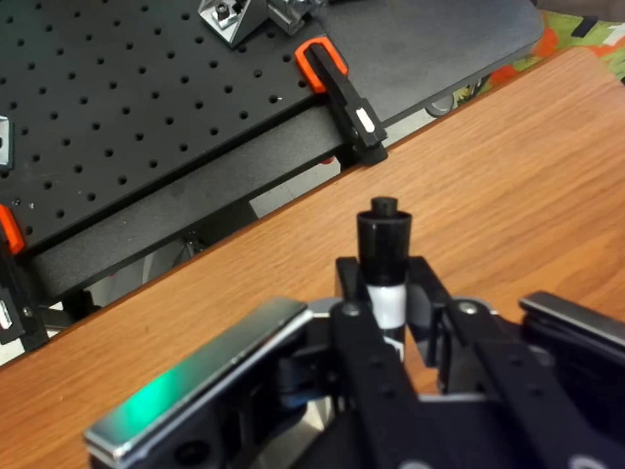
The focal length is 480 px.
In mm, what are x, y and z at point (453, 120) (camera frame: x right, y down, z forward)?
(98, -80, 335)

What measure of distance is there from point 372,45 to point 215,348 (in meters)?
0.32

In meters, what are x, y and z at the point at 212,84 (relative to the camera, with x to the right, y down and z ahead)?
(-0.076, -0.114, 0.360)

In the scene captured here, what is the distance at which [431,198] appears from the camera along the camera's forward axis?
12.71 inches

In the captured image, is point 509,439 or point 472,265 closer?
point 509,439

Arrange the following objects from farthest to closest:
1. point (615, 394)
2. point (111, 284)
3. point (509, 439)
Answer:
point (111, 284)
point (615, 394)
point (509, 439)

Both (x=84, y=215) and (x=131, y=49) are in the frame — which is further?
(x=131, y=49)

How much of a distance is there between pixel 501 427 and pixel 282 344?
51mm

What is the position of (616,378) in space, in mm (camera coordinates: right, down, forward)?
(70, 33, 111)

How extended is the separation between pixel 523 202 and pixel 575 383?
0.713 feet

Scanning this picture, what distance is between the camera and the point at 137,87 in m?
0.36

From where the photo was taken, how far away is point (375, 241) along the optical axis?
0.511 feet

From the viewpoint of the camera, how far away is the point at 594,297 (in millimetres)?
304

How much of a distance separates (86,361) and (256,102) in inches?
8.44

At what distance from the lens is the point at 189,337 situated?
309 mm

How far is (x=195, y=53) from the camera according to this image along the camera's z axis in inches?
14.50

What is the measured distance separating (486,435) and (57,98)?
38.9cm

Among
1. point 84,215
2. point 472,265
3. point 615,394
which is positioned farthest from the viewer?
point 84,215

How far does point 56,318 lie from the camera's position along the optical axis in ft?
1.14

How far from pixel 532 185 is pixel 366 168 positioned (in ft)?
0.36

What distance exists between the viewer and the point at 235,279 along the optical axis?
0.32 metres

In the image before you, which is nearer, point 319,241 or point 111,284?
point 319,241

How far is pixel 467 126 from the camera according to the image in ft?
1.09
